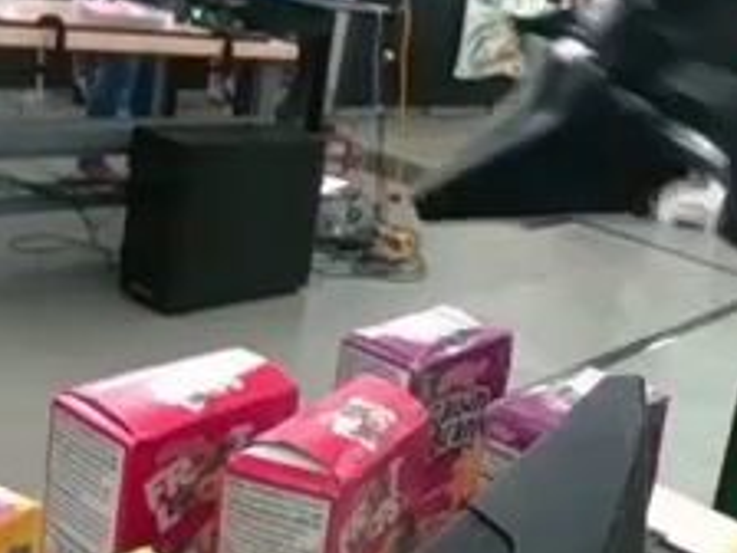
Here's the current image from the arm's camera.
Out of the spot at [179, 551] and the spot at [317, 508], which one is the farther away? the spot at [179, 551]
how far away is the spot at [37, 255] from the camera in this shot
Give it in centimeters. around 396.0 centimetres
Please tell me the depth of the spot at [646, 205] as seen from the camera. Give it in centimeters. around 36.1 centimetres
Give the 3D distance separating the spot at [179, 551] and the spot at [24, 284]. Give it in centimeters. around 341.6 centimetres
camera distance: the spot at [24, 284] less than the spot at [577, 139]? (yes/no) no
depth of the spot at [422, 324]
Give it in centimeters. around 47.8 centimetres
